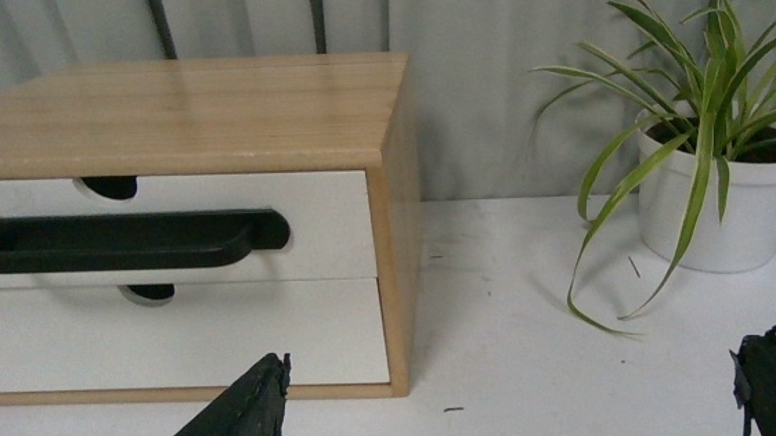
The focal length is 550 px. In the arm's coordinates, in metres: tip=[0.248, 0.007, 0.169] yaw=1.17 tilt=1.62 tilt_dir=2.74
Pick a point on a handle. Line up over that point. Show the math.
Handle: at (140, 241)
Spot straight below the gripper: below the image
Offset right in the image ≈ -0.186 m
Offset up in the image ≈ 0.200 m
Image right, in the arm's axes = (cos(yaw), sin(yaw)) = (cos(1.17), sin(1.17)) = (0.390, 0.921)
Image up, in the arm's axes = (-sin(yaw), cos(yaw)) = (-0.921, 0.390)
Move = offset right × image right + offset up × image up = -0.186 × (0.390, 0.921) + 0.200 × (-0.921, 0.390) = (-0.257, -0.093) m
Goal = tip + move = (0.248, 0.007) + (-0.257, -0.093) = (-0.009, -0.086) m
Length of the move = √((-0.257)² + (-0.093)²) = 0.273 m
Lined up before the move (within 0.02 m)? 0.273 ≥ 0.02, so no
